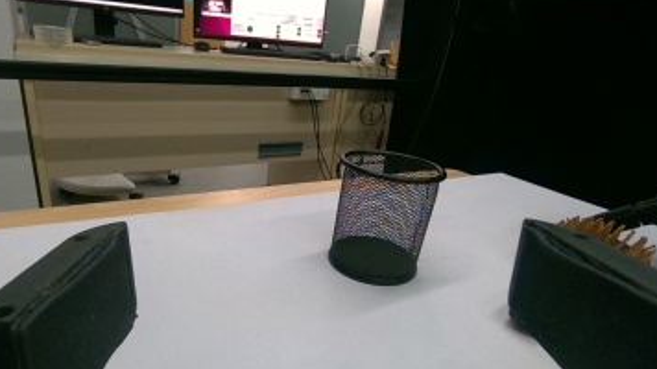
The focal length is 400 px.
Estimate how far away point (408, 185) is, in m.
0.311
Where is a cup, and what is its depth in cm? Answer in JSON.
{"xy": [392, 179], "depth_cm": 30.7}
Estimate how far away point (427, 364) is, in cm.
26.0
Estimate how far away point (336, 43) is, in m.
2.954
